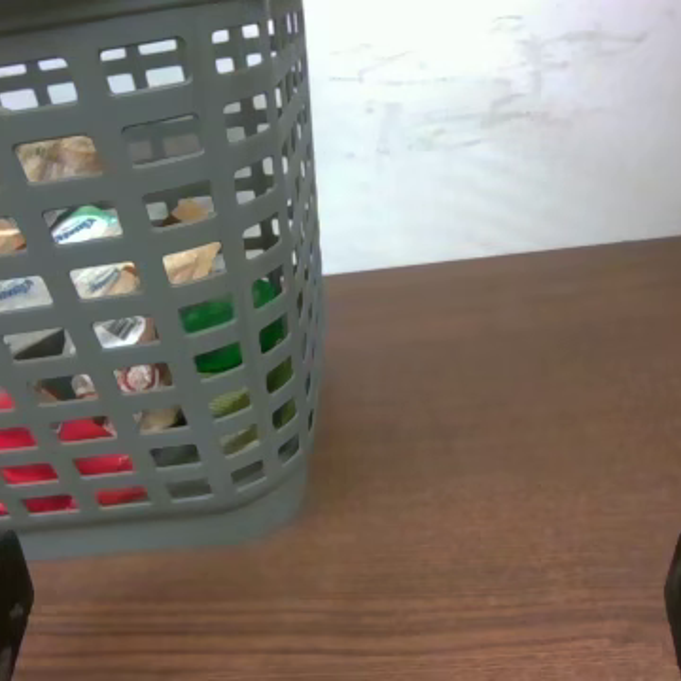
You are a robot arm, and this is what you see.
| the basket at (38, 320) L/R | left |
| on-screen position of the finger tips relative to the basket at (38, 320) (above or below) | below |
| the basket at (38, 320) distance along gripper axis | 13.6 cm |
